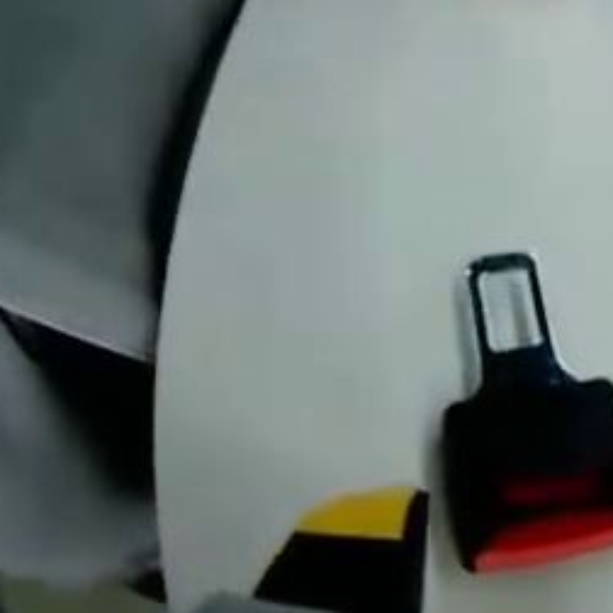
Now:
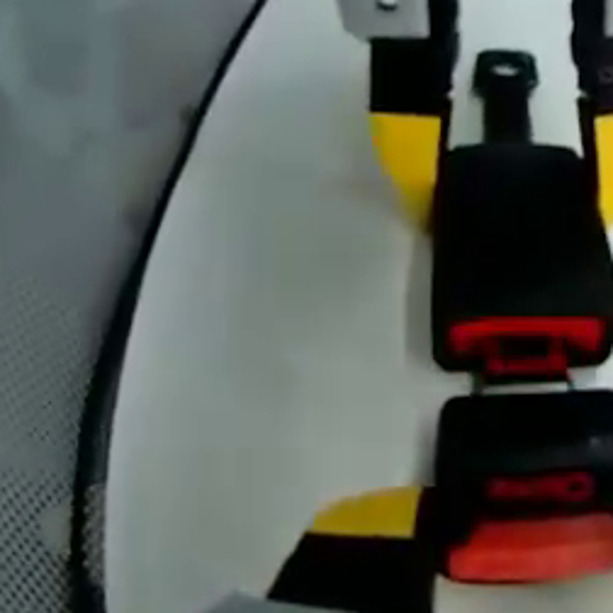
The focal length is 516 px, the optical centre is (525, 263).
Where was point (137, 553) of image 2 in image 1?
[243, 75]
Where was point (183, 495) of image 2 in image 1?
[289, 37]
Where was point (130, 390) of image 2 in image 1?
[252, 3]
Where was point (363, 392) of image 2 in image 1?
out of view
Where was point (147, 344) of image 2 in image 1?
out of view
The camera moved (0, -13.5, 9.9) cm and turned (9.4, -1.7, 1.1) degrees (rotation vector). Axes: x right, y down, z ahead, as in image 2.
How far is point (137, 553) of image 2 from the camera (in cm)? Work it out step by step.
In image 1: (243, 75)
Lens distortion: too large to triangulate
Estimated depth ≈ 10.3 cm
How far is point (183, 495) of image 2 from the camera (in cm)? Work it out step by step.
In image 1: (289, 37)
Lens distortion: too large to triangulate
Estimated depth ≈ 11.7 cm
